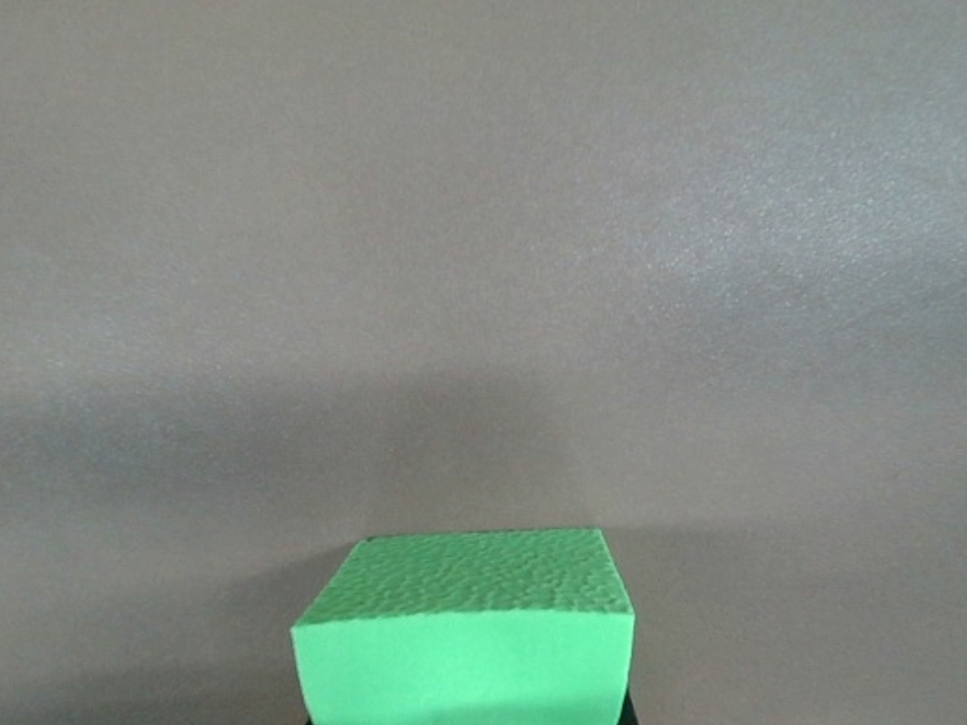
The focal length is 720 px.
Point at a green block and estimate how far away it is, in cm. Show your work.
Pixel: (464, 660)
Endpoints: (310, 711), (619, 711)
Span in the image = 619 - 310 = 309 px
Physical span ≈ 5.4 cm
Depth = focal length * physical span / span in the image = 720 * 5.4 / 309 = 12.6 cm
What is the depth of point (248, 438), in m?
0.179
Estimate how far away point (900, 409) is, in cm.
17.8
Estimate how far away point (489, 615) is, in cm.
12.3
